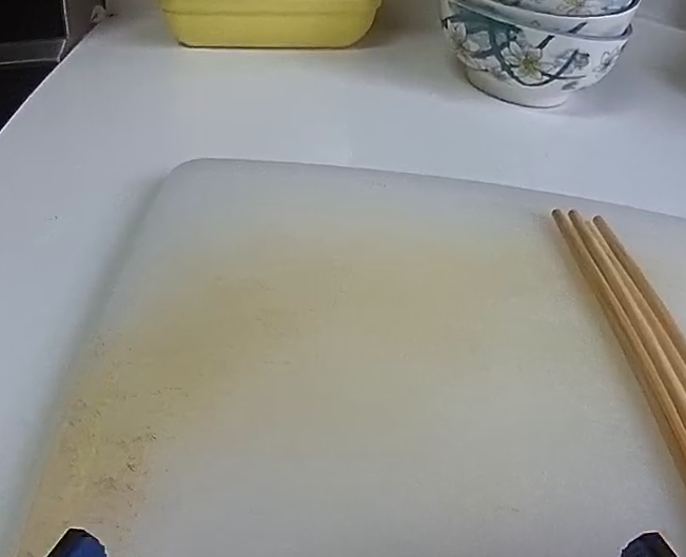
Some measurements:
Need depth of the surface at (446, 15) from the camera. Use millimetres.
348 millimetres
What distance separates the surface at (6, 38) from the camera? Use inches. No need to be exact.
15 inches
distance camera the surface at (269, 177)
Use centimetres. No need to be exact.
26 centimetres
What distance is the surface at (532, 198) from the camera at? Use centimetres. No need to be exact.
27 centimetres
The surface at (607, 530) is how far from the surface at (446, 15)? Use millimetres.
293 millimetres
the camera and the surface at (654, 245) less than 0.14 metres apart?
No
